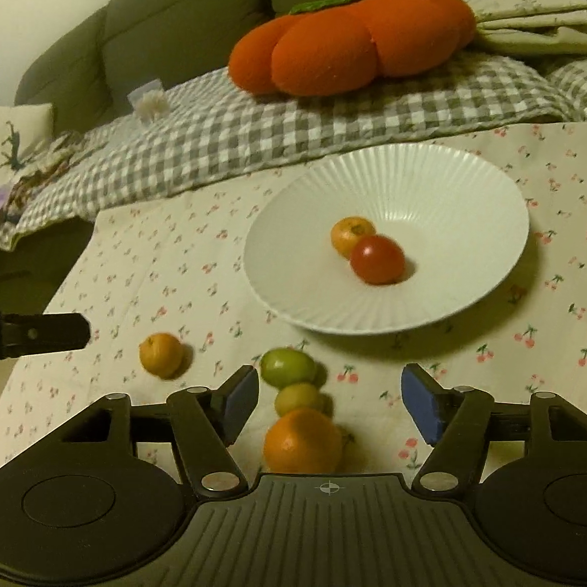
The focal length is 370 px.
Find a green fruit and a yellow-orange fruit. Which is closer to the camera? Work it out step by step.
Green fruit: at (290, 367), depth ~ 22.2 cm
Yellow-orange fruit: at (352, 234), depth ~ 27.7 cm
Depths: 22.2 < 27.7
Closer to the camera: green fruit
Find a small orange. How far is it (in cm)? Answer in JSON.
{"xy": [161, 355], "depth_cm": 25.9}
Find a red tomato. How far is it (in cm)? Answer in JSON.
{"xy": [377, 260], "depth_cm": 25.2}
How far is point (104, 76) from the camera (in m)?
0.904
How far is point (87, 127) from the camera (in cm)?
95.6
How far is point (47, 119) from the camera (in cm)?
89.0
